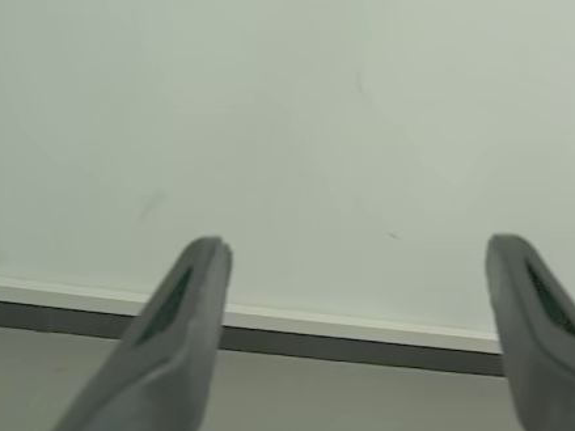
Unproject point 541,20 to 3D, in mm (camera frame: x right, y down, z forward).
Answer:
(253, -195, 612)

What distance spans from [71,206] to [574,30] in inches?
22.14

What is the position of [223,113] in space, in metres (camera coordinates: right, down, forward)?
(-0.065, -0.105, 0.664)

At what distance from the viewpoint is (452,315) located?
0.80m

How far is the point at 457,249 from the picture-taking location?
0.75m

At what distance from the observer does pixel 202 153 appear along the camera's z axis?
68.8cm

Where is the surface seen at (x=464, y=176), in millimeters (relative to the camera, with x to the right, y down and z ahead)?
(199, -44, 701)

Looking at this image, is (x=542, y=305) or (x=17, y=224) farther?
(x=17, y=224)

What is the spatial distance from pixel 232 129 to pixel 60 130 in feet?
0.57

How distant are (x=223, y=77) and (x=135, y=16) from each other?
0.10 meters

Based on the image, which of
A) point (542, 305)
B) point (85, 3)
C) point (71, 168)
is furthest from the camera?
point (71, 168)

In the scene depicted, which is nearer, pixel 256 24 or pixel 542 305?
pixel 542 305

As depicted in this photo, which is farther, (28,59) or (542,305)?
(28,59)

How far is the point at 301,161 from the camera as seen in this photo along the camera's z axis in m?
0.69

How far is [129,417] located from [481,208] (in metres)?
0.69

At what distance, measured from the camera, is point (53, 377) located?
2.445ft

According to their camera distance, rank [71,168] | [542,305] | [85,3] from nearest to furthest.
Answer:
[542,305] < [85,3] < [71,168]

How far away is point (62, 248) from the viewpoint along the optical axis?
29.42 inches

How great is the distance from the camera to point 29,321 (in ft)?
2.59

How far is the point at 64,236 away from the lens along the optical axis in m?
0.74

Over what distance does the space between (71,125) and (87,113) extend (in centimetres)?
2.2

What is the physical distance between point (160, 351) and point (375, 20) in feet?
1.91

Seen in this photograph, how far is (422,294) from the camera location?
786 mm
